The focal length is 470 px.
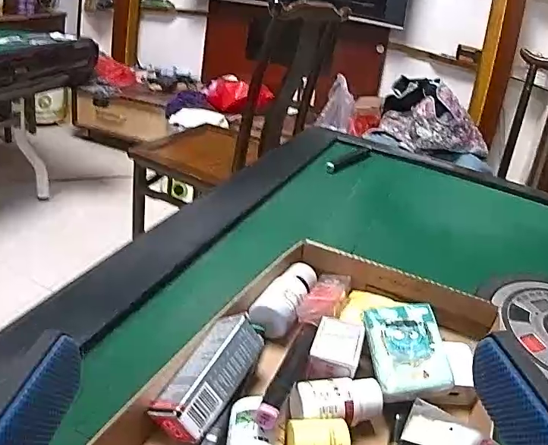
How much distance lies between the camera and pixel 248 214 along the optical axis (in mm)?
571

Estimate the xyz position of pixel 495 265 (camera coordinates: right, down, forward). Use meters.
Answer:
(0.276, 0.056, 0.536)

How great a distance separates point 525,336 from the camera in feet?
1.357

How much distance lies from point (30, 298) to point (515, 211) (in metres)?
1.450

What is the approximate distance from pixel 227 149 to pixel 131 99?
4.131 feet

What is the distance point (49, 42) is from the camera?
1571 millimetres

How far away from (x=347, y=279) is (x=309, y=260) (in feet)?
0.145

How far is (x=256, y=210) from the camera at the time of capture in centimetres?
58.6

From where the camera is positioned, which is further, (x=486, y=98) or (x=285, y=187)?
(x=486, y=98)

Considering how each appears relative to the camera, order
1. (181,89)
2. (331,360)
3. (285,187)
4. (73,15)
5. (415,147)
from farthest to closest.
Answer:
(73,15) > (181,89) > (415,147) > (285,187) > (331,360)

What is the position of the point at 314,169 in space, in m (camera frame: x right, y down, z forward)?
(0.064, -0.083, 0.729)

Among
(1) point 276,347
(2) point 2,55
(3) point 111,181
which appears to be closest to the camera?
(1) point 276,347

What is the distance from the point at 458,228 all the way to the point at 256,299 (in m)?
0.361

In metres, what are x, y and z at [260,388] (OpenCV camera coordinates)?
(-0.010, 0.121, 0.325)

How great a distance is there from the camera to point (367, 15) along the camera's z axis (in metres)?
2.153

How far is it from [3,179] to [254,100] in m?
1.663

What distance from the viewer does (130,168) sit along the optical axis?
7.968 feet

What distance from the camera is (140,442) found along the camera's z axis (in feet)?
0.872

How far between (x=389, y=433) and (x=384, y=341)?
68mm

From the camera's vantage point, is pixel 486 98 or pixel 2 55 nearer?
pixel 2 55

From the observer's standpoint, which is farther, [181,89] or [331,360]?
[181,89]

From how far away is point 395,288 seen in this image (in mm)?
426

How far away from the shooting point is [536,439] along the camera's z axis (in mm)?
77
